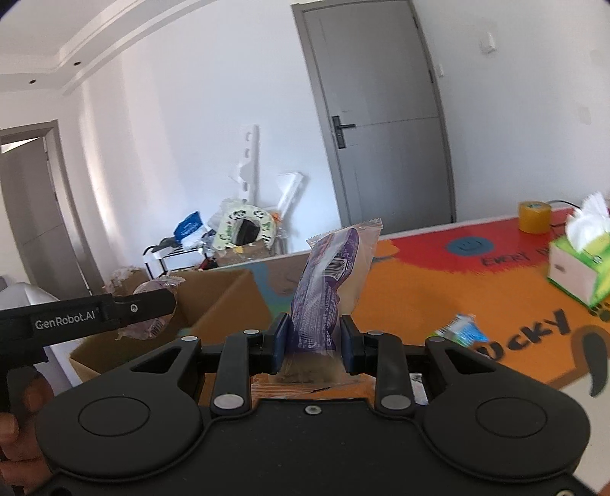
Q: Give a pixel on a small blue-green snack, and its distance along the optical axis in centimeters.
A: (461, 332), 25 cm
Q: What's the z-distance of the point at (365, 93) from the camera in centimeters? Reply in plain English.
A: The camera sees the point at (365, 93) at a depth of 167 cm.
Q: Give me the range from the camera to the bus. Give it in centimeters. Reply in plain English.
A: I can't spot any bus.
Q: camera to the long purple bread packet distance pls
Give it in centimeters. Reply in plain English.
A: The long purple bread packet has a depth from the camera of 13 cm.
